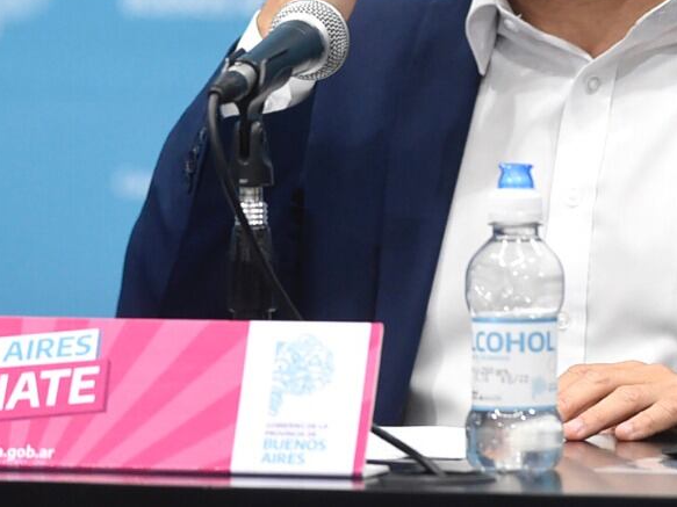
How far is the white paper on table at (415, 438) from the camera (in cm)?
601.7
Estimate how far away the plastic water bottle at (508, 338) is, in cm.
595.5
